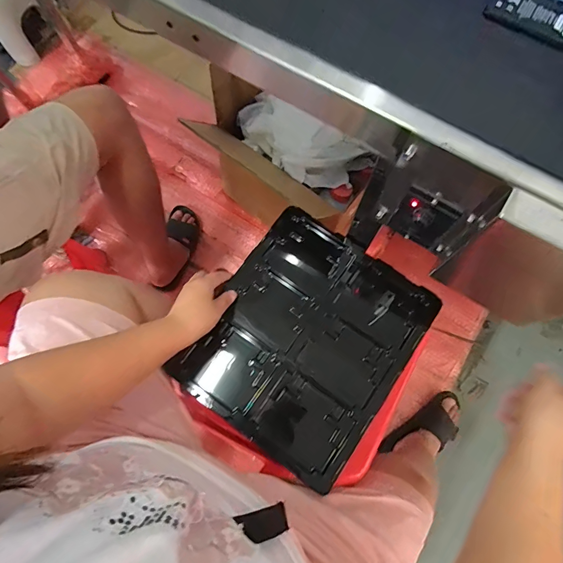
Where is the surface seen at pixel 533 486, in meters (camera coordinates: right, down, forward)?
(0.207, 0.169, 0.310)

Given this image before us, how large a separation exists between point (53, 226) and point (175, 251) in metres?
0.471

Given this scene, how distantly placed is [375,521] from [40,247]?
62.5 centimetres

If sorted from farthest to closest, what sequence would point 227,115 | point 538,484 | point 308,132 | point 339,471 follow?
point 227,115
point 308,132
point 339,471
point 538,484

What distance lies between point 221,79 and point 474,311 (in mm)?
872

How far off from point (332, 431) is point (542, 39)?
0.501 metres

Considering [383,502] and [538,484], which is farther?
[383,502]

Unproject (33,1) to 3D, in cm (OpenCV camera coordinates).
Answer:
(-80.5, -90.9, 122.2)

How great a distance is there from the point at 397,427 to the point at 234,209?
737 mm

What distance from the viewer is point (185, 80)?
1290 millimetres

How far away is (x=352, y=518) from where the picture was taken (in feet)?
1.577

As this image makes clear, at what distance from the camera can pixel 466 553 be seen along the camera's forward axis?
12.19 inches

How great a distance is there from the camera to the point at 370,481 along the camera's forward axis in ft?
1.807

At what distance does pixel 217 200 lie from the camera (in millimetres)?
1099

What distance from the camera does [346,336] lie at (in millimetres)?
547

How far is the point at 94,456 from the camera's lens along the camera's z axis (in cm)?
28.1

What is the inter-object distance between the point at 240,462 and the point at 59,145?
1.793 ft

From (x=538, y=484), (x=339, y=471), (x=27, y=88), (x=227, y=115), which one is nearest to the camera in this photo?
(x=538, y=484)

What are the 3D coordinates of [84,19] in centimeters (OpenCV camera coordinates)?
(-67.0, -89.2, 128.2)

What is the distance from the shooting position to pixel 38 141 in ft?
1.897

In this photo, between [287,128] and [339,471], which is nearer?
[339,471]

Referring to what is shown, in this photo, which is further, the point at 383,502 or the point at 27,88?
the point at 27,88

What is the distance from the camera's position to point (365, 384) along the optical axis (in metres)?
0.528
